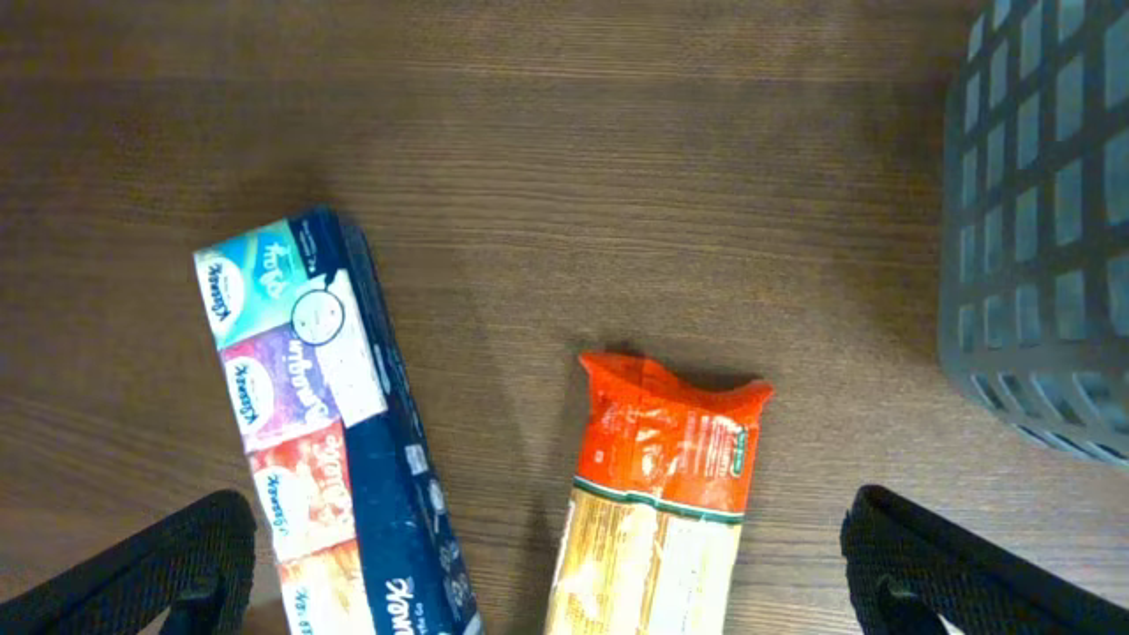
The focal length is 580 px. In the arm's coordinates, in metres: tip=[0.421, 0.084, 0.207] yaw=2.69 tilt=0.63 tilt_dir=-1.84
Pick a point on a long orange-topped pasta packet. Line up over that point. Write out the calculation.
Long orange-topped pasta packet: at (667, 450)
Going straight down, the gripper lands at: (613, 449)
Error right in the image ≈ 0.025 m
Error up in the image ≈ 0.000 m
Image right, in the arm's axes = (cos(yaw), sin(yaw)) = (cos(2.69), sin(2.69)) = (-0.900, 0.436)
Image up, in the arm's axes = (-sin(yaw), cos(yaw)) = (-0.436, -0.900)
Move = error right * image right + error up * image up = 0.025 * (-0.900, 0.436) + 0.000 * (-0.436, -0.900) = (-0.023, 0.011) m
Target = tip + move = (0.421, 0.084) + (-0.023, 0.011) = (0.398, 0.095) m
Length of the move = sqrt((-0.023)^2 + 0.011^2) = 0.025 m
Lined up before moving (within 0.02 m)? 0.025 >= 0.02, so no
